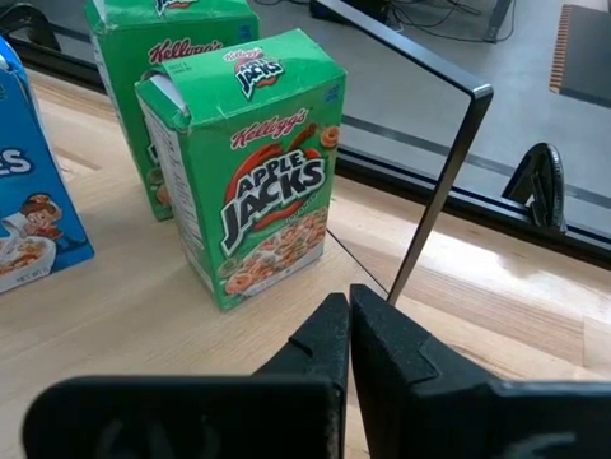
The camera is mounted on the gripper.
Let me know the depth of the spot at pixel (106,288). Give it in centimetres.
That's 23.2 cm.
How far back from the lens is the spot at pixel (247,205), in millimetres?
The spot at pixel (247,205) sits about 179 mm away.
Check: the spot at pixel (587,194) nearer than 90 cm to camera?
No.
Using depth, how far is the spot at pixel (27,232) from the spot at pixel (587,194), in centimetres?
I'd say 185.6 cm.
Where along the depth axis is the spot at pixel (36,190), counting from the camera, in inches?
The depth is 7.6 in.
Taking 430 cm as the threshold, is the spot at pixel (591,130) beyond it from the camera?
No.
